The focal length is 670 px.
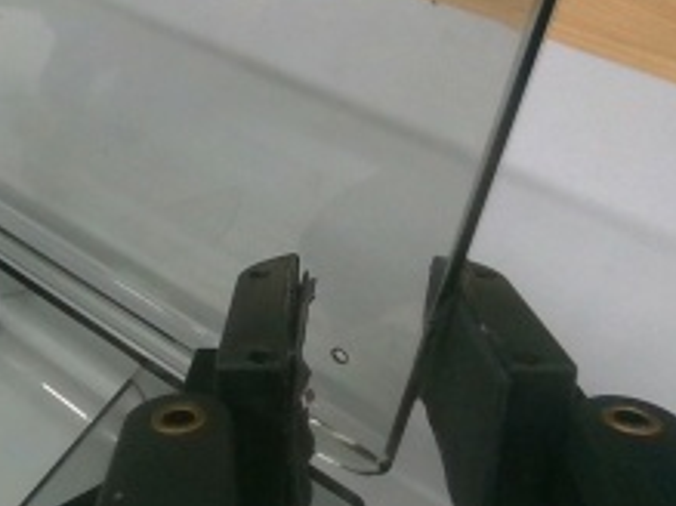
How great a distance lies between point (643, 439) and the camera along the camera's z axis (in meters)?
0.067

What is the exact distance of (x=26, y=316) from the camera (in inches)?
7.33

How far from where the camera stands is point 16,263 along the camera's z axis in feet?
0.480

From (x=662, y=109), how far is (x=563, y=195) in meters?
0.053

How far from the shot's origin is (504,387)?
0.242 ft

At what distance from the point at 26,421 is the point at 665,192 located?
0.195 m

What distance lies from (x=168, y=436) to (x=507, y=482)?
0.127ft

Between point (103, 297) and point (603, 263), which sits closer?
point (103, 297)

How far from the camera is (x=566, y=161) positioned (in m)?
0.217

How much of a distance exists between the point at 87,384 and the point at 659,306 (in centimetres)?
15.5

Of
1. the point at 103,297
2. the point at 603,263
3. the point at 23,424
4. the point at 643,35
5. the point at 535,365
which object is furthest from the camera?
the point at 643,35

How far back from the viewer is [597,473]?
6.4cm

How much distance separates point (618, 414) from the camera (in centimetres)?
7.2

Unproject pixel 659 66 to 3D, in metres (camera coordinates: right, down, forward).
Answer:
(0.124, -0.072, 0.270)

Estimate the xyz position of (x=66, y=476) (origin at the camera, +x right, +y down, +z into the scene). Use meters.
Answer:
(-0.066, 0.054, 0.156)

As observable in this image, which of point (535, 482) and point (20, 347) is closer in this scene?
point (535, 482)

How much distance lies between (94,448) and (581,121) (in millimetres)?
179

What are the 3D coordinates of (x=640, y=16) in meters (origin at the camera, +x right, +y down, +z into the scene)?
(0.124, -0.097, 0.287)

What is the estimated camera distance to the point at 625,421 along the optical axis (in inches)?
2.80

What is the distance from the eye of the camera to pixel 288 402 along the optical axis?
7.5 centimetres

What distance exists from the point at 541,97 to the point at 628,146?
0.108 feet

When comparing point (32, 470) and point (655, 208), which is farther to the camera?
point (655, 208)

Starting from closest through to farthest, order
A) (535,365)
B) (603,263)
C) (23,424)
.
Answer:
(535,365), (23,424), (603,263)
